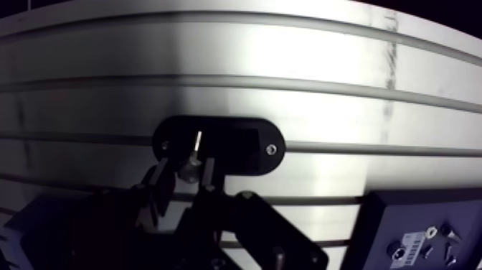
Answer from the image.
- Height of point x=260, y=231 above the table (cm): 11.6
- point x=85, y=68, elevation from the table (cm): 0.0
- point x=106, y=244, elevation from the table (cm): 13.7
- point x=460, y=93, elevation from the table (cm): 0.0
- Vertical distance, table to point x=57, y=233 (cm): 13.1
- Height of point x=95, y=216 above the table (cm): 11.8
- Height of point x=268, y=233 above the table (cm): 12.0
